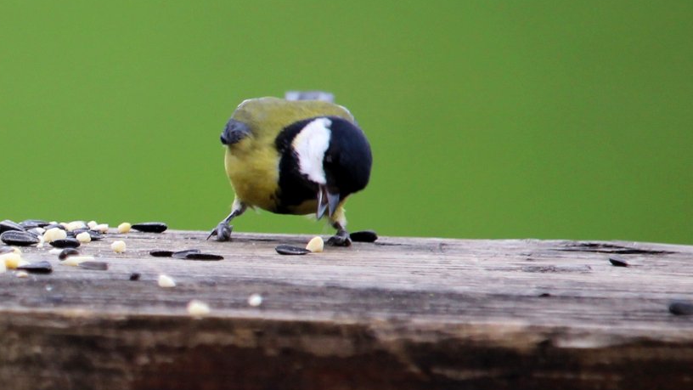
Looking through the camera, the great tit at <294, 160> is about 52.2 centimeters away.
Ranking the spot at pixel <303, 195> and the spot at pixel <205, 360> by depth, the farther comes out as the spot at pixel <303, 195>.
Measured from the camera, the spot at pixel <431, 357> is 31.7 centimeters away.
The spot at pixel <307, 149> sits 51.6 centimeters from the camera.
